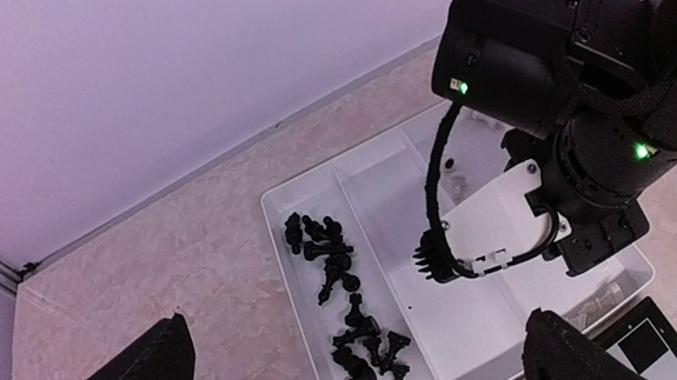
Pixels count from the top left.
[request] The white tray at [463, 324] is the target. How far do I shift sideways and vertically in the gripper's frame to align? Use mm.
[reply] It's 90 mm right and 183 mm down in the gripper's frame.
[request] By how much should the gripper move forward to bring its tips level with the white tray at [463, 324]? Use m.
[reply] Around 0.145 m to go.
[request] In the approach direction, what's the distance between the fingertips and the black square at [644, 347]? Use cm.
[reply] The black square at [644, 347]: 7.2 cm.
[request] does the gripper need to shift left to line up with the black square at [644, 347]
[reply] No.
